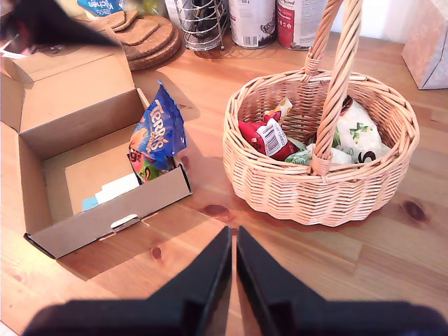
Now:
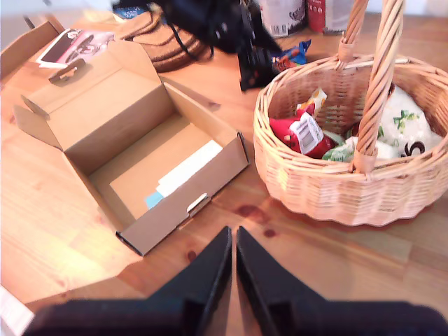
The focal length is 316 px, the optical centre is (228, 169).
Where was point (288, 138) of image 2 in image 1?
[254, 141]
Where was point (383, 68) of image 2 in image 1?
[339, 82]
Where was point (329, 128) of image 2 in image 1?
[293, 135]
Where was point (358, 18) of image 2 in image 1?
[323, 36]
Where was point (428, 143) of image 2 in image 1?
[379, 153]
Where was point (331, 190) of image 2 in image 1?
[291, 191]
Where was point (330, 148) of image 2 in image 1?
[292, 153]
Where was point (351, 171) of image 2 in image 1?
[309, 173]
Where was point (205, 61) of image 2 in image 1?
[177, 65]
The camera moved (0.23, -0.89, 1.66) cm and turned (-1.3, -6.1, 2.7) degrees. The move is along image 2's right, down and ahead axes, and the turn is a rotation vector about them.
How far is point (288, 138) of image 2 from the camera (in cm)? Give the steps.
Same point in image 1: (254, 141)
Lens distortion: small
Corrected for the turn = (254, 141) rotated by (1.3, 6.1, -2.7) degrees = (287, 131)
Shift in y = 131 - 138 = -7 px, too small to triangulate
Estimated depth ≈ 33.8 cm
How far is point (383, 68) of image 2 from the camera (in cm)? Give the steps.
Same point in image 1: (339, 82)
Lens distortion: small
Corrected for the turn = (339, 82) rotated by (1.3, 6.1, -2.7) degrees = (375, 64)
Shift in x = 375 - 383 = -8 px, too small to triangulate
Estimated depth ≈ 21.3 cm
